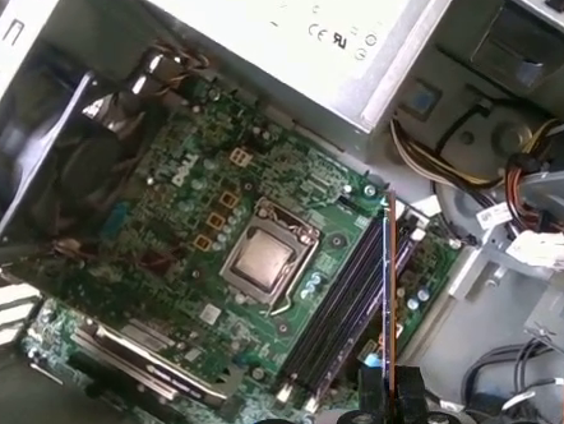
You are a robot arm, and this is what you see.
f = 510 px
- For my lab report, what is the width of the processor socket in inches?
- My estimate is 2.0 inches.
